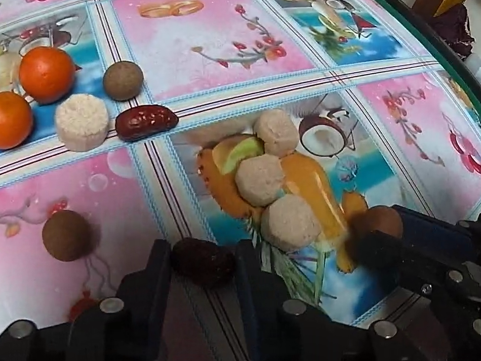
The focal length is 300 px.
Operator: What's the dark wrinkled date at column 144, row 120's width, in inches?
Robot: Around 0.6 inches, I'd say.
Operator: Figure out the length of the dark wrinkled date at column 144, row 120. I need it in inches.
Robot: It measures roughly 1.2 inches.
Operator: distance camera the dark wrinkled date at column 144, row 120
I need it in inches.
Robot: Close to 5.7 inches.
